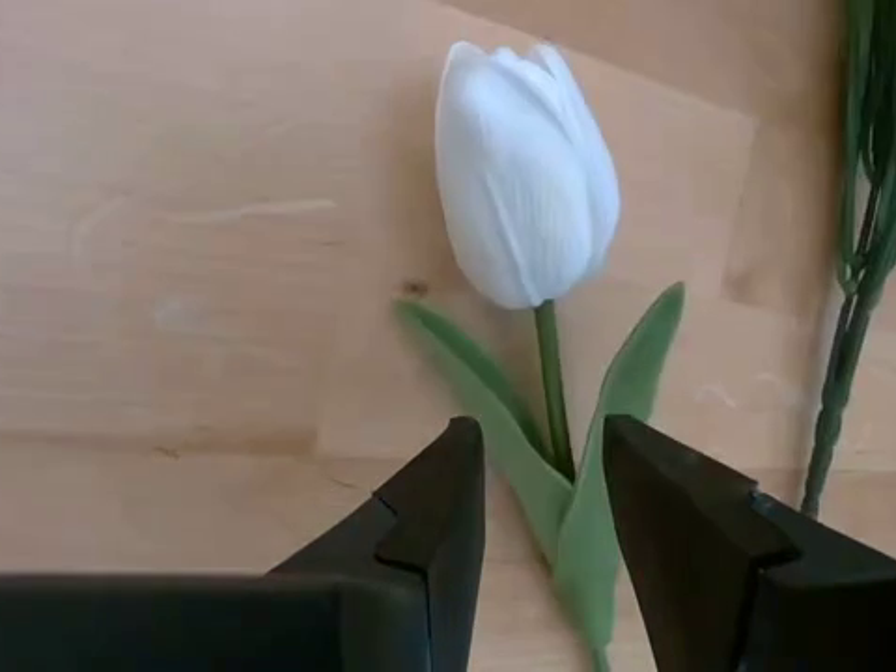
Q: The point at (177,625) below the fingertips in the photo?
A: yep
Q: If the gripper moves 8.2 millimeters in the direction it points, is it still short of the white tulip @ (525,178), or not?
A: yep
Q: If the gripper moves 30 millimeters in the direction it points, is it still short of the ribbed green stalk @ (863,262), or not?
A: yep
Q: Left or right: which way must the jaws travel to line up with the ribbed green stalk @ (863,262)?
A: right
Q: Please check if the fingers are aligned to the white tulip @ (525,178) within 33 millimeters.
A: nope
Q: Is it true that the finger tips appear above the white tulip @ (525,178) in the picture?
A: nope
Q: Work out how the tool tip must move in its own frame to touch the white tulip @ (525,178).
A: 3 millimeters left, 46 millimeters up and 19 millimeters forward
